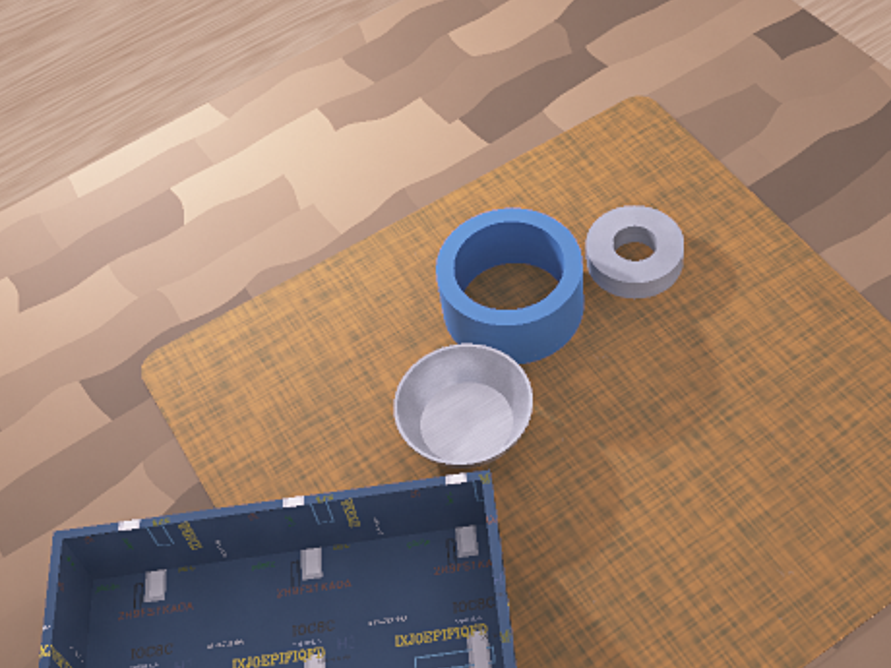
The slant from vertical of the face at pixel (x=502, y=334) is 2°.
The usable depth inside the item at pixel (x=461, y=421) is 25 mm.
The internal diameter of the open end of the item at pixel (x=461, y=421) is 86 mm.
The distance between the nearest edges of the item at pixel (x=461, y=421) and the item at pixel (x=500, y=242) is 8 mm.
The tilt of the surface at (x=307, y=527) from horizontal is 90°.
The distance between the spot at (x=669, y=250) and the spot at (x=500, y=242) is 120 mm.
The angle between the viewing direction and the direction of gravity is 35°.
